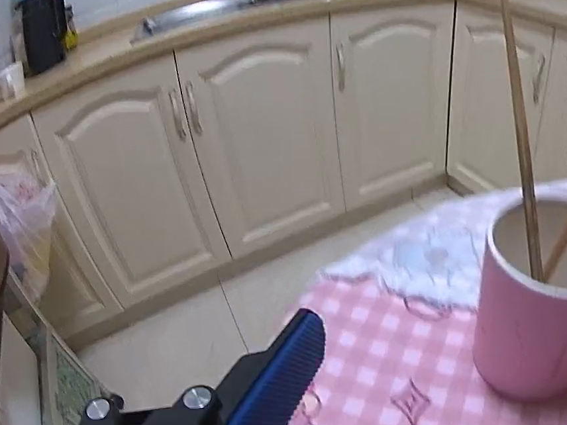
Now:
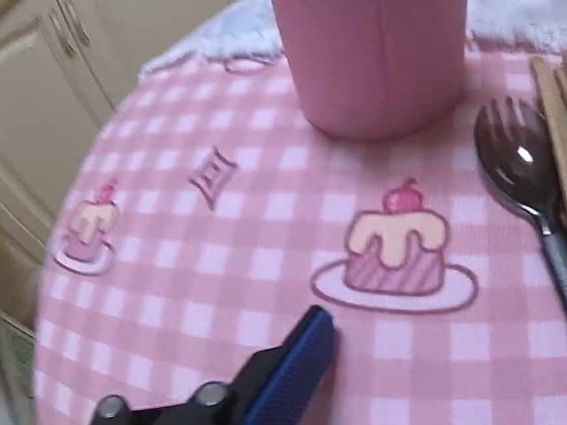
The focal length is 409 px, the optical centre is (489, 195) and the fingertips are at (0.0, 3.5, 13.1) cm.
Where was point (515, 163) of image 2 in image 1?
out of view
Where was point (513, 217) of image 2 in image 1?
out of view
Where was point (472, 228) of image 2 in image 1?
out of view
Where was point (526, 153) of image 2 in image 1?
out of view
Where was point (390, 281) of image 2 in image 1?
out of view
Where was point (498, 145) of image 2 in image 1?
out of view
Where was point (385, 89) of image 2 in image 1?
[549, 382]
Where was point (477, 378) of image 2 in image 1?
out of view
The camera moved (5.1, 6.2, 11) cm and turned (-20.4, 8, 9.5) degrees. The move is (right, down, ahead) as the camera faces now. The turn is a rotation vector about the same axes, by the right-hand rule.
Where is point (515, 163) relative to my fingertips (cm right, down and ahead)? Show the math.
In image 1: out of view, so can't triangulate
Estimated depth ≈ 15.2 cm
Right of the camera = (x - centre x) × depth / focal length = (515 - 489) × 15.2 / 409 = 1.0 cm
Down from the camera = (y - centre y) × depth / focal length = (163 - 195) × 15.2 / 409 = -1.2 cm
From the fingertips = (right, down, depth) - fingertips = (1.0, -1.2, 15.2) - (0.0, 3.5, 13.1) = (1.0, -4.7, 2.1) cm
Between the fingers? no
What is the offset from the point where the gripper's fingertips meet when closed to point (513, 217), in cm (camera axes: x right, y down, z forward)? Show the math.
In image 1: out of view, so can't triangulate
Estimated depth ≈ 14.8 cm
Right of the camera = (x - centre x) × depth / focal length = (513 - 489) × 14.8 / 409 = 0.9 cm
Down from the camera = (y - centre y) × depth / focal length = (217 - 195) × 14.8 / 409 = 0.8 cm
From the fingertips = (right, down, depth) - fingertips = (0.9, 0.8, 14.8) - (0.0, 3.5, 13.1) = (0.9, -2.7, 1.7) cm
Between the fingers? no
